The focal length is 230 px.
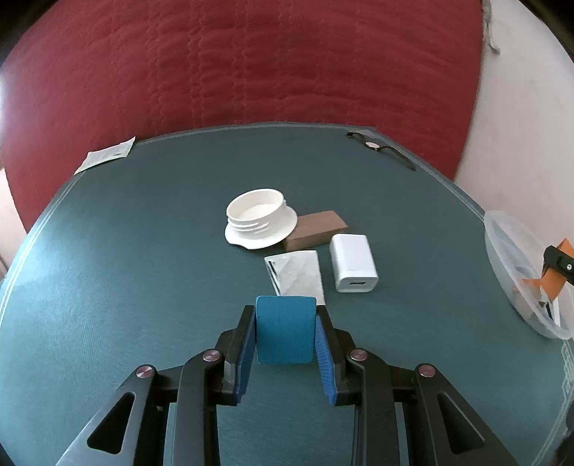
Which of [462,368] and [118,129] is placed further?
[118,129]

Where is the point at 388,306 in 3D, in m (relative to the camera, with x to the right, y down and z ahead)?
(0.077, 0.054, 0.156)

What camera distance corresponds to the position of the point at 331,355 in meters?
0.07

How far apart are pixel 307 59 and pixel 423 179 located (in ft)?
1.26

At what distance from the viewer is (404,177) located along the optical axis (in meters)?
0.34

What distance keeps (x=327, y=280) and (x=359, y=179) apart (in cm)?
19.5

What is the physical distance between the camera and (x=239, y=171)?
30.3cm

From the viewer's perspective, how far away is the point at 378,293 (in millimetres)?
164

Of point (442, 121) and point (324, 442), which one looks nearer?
point (324, 442)

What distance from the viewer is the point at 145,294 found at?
14.8cm

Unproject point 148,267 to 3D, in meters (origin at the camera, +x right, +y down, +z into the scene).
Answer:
(-0.118, 0.027, 0.168)

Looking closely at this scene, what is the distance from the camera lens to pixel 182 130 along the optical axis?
0.47 metres

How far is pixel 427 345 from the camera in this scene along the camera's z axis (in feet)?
0.42

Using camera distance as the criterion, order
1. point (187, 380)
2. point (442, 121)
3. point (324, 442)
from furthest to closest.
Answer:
point (442, 121), point (324, 442), point (187, 380)

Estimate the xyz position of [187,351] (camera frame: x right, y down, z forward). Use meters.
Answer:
(-0.063, 0.073, 0.120)

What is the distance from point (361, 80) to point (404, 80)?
0.490 ft

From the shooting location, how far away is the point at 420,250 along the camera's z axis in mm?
208

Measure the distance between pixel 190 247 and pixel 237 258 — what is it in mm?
46

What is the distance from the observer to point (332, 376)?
67mm

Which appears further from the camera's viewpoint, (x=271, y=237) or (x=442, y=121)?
(x=442, y=121)

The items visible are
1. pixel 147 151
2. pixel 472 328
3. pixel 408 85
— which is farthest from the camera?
pixel 408 85

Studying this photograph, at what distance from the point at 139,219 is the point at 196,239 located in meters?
0.09

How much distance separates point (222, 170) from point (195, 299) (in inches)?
8.17
